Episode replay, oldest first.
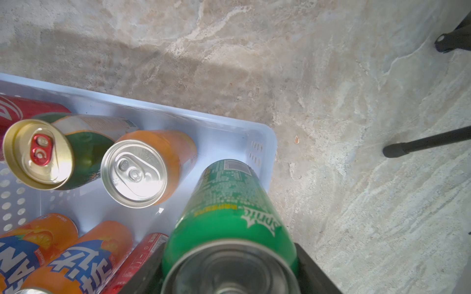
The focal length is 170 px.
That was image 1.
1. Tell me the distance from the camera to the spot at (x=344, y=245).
About 10.8 inches.
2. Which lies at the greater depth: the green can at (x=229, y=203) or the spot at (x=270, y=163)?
The spot at (x=270, y=163).
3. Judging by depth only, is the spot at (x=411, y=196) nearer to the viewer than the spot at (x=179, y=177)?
No.
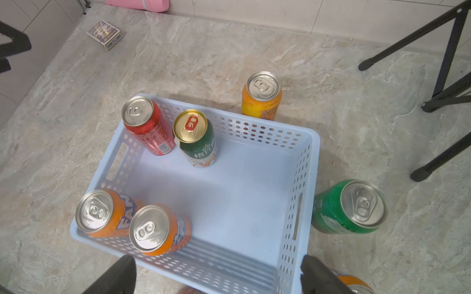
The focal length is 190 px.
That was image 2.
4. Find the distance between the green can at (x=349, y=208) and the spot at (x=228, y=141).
About 9.2 inches.
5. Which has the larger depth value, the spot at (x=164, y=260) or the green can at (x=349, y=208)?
The spot at (x=164, y=260).
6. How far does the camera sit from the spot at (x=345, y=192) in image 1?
About 10.2 inches.
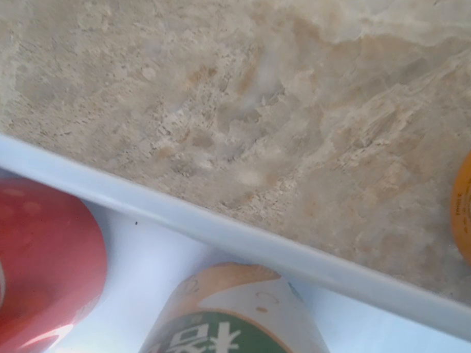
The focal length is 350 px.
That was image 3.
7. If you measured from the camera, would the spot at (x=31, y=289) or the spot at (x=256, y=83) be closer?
The spot at (x=31, y=289).
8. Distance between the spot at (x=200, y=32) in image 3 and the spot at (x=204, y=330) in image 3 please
About 4.6 inches.
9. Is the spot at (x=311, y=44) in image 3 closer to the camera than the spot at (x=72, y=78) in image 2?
Yes.
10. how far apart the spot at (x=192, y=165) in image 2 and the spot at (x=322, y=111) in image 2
About 11.6 inches.
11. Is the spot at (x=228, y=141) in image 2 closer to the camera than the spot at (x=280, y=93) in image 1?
No.
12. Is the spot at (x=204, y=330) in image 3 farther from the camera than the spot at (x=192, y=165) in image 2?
No.
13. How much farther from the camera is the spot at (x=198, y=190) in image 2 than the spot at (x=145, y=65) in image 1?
5.2 inches.
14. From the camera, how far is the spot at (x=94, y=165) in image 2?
About 15.4 inches.
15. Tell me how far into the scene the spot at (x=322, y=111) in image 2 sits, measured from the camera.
About 16.7 inches.
